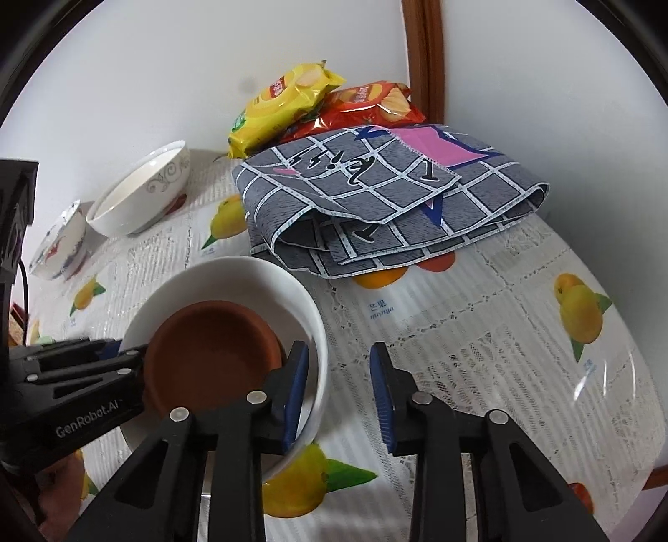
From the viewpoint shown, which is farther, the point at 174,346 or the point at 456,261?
the point at 456,261

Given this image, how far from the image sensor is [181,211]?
0.953ft

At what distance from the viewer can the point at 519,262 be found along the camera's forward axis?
176 mm

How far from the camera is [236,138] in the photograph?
0.980 ft

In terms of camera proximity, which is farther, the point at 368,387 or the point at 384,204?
the point at 384,204

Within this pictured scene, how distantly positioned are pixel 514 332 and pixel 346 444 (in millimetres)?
130

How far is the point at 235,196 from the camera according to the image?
10.54 inches

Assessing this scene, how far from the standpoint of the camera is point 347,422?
130 millimetres

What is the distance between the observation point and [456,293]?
0.555ft

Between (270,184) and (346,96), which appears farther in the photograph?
(346,96)

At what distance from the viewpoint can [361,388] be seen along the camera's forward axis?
142mm

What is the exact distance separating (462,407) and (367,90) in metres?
0.39

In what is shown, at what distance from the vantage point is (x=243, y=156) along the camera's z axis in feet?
1.06

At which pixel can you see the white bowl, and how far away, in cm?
[234, 275], 13.7 cm

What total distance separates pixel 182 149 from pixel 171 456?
0.36 metres

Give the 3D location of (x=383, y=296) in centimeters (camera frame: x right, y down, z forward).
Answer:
(3.0, 0.8, 17.5)

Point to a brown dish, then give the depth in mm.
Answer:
[209, 355], 120 mm

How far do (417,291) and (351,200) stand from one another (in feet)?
0.28

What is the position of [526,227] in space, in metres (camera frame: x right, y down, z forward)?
(0.180, -0.054, 0.196)
